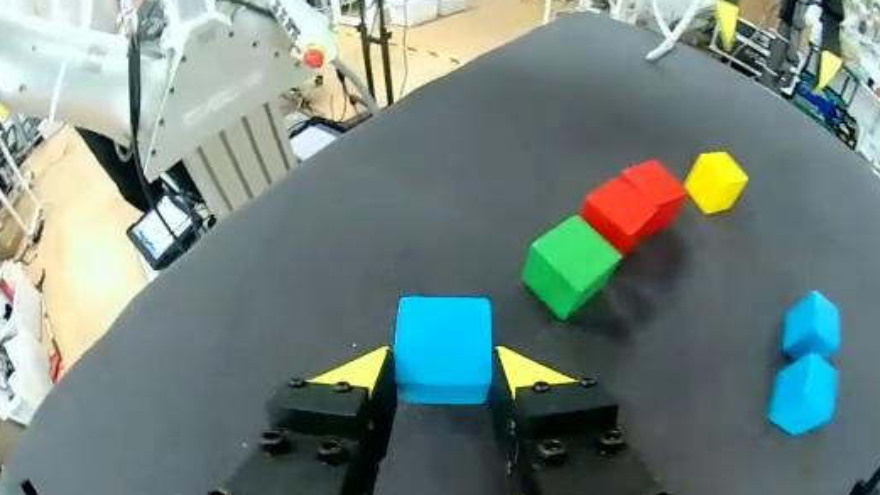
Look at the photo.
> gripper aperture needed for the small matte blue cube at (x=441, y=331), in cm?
3.0 cm
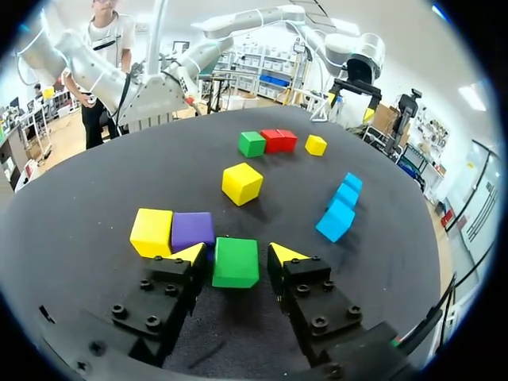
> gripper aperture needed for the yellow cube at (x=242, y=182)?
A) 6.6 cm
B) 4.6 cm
B) 4.6 cm
